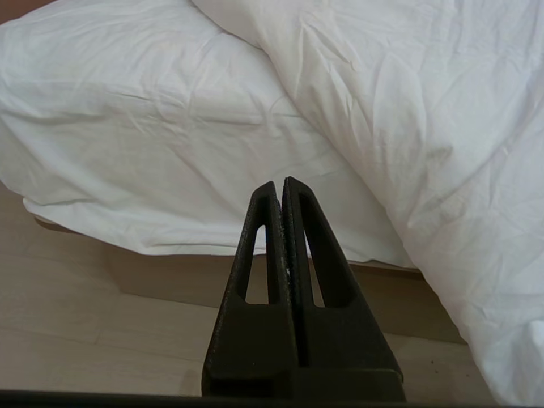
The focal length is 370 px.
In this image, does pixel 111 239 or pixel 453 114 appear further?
pixel 111 239

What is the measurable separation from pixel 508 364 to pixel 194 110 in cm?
42.5

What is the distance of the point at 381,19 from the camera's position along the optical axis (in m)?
0.426

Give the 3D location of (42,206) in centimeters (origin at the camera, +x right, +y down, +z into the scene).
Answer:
(-38.4, 0.4, 59.1)

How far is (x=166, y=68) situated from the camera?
0.484 meters

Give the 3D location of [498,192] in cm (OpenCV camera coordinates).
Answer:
(19.8, -1.0, 33.9)

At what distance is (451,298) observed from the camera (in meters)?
0.369

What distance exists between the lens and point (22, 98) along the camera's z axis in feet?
1.628

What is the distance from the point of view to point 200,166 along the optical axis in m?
0.520

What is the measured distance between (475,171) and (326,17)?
0.238 m

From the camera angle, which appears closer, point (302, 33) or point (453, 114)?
point (453, 114)

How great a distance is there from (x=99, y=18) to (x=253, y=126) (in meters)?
0.336

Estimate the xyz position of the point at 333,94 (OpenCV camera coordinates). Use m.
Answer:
(0.066, -0.120, 0.414)

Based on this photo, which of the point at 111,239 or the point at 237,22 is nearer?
the point at 237,22

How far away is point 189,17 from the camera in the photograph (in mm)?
611

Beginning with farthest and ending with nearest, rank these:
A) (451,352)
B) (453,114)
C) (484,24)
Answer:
1. (451,352)
2. (484,24)
3. (453,114)

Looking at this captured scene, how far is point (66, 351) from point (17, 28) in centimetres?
61.2

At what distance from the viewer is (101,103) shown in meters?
0.483

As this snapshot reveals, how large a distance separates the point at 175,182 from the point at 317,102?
0.242m

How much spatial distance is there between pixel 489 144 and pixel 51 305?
0.889 meters

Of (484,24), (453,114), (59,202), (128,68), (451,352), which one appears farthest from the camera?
(451,352)

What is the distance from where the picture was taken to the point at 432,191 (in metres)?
0.374

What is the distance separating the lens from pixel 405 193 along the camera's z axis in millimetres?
396
